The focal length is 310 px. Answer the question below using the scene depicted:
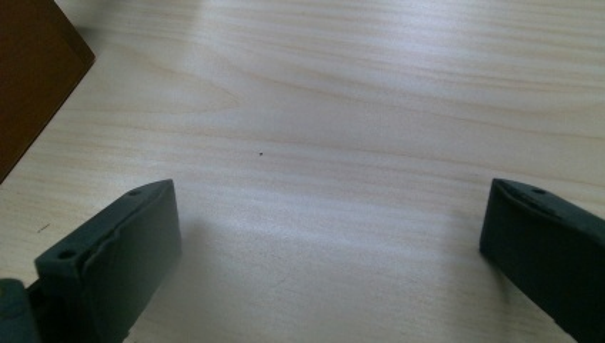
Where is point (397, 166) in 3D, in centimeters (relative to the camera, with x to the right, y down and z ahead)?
(3.4, -0.2, 11.1)

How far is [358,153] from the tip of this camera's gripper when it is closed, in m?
0.018

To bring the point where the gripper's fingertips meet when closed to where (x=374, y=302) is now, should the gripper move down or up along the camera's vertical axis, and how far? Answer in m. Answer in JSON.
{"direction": "down", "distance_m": 0.032}

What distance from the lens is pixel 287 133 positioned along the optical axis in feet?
0.383

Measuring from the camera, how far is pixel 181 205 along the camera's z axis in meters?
0.105

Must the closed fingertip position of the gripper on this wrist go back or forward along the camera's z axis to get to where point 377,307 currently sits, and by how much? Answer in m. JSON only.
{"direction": "back", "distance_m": 0.023}

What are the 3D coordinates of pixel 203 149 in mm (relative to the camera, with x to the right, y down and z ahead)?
(-36, -8, 114)

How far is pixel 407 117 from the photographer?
12.0cm

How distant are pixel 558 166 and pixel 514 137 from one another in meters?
0.017

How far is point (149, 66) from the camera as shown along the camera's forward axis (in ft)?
0.431

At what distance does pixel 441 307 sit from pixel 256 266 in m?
0.056

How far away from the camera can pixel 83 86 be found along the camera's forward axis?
0.127 meters

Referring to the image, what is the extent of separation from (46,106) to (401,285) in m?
0.143

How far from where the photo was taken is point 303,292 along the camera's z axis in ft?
0.301

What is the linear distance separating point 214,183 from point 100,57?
0.083m

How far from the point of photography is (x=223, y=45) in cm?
13.7

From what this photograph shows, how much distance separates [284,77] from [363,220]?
0.219 ft

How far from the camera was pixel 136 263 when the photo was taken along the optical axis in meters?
0.066

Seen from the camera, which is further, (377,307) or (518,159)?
(518,159)

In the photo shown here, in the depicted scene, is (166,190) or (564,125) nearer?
(166,190)

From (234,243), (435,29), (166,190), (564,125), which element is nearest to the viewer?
(166,190)

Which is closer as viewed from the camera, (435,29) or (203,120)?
(203,120)

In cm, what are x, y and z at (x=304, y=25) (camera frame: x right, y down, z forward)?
(0.1, -6.7, 14.2)

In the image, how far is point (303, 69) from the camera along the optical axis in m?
0.131

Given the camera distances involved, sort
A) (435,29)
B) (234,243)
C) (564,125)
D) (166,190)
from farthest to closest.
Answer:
(435,29) → (564,125) → (234,243) → (166,190)

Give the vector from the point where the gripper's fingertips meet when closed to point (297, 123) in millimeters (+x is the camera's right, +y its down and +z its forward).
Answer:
(-11, -25, 6)

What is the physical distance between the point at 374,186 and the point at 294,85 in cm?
5.3
